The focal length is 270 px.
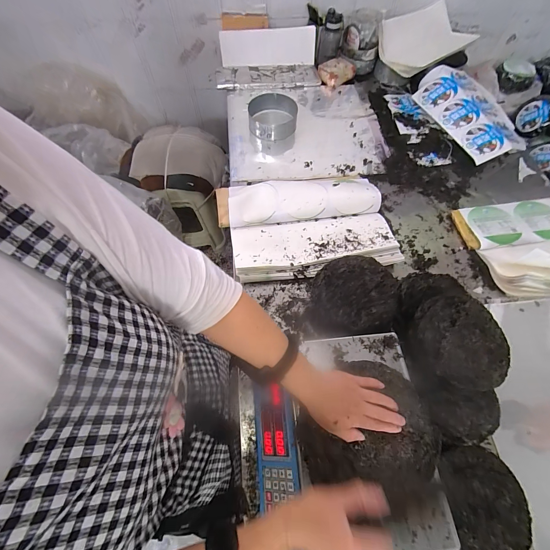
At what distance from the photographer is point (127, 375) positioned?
19.9cm

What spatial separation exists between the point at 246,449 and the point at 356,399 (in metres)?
0.352

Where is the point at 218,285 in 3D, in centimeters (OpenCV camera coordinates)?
(-6.6, 1.2, 31.9)

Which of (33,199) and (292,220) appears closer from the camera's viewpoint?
(33,199)

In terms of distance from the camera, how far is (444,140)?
42.58 inches

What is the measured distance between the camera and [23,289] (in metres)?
0.152

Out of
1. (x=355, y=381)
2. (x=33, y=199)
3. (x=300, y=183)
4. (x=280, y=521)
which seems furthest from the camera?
(x=300, y=183)

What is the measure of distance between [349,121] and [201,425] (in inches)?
46.70

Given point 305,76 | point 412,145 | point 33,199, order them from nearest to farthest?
point 33,199, point 412,145, point 305,76

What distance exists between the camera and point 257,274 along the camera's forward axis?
2.592 ft

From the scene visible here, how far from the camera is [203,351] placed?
0.457m

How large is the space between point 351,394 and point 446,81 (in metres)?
1.342

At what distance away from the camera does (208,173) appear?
1214 mm

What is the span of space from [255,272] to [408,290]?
428 mm

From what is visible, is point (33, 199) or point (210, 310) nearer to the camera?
point (33, 199)

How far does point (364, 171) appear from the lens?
1.015 m

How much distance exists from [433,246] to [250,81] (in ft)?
3.406

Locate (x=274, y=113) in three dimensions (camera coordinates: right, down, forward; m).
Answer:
(-0.001, -0.660, 1.115)

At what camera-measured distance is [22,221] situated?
155 mm

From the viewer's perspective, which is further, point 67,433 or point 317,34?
point 317,34

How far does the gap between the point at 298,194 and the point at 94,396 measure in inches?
31.58

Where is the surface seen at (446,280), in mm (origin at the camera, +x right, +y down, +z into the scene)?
(472, 15, 749)

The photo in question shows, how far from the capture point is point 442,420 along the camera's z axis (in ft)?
1.965
